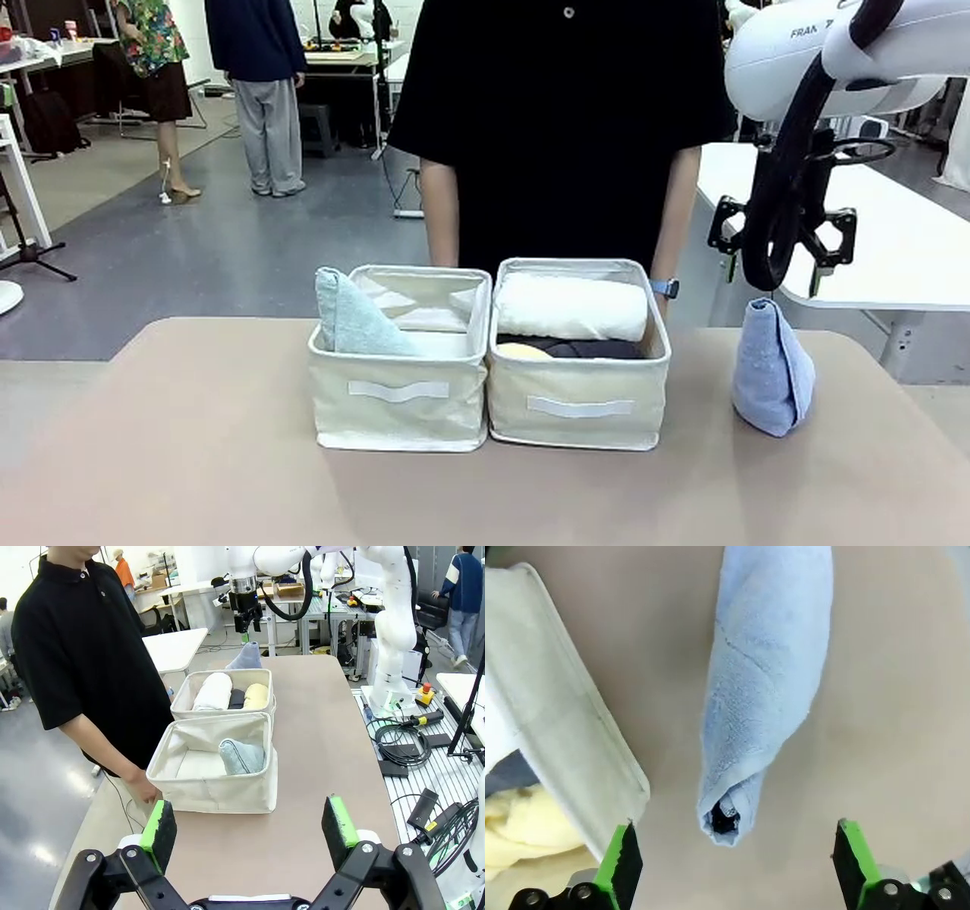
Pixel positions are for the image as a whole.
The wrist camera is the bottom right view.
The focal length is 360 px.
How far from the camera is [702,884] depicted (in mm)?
426

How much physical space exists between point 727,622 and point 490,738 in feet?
0.596

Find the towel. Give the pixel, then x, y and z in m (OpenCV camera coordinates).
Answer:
(766, 657), at (0.021, -0.039, 0.195)

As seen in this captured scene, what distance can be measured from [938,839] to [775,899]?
0.241 meters

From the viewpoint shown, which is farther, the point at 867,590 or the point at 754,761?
the point at 867,590

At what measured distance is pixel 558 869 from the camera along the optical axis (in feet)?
1.081

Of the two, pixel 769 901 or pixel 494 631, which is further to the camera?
pixel 769 901

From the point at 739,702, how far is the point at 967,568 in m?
1.460

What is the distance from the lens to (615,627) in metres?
0.314

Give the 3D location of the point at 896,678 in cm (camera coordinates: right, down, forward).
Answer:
(17.2, -5.0, 33.8)

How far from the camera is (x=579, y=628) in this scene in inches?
12.31

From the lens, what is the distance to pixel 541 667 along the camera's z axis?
0.246 metres

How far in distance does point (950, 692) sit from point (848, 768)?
14.6 cm

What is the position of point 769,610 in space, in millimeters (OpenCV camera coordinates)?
(25, -72, 211)

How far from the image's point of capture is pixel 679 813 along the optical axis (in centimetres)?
38.6

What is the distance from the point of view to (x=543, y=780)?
0.693 ft

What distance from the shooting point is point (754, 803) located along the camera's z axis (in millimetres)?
177

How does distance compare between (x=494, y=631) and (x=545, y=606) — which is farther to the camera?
(x=545, y=606)
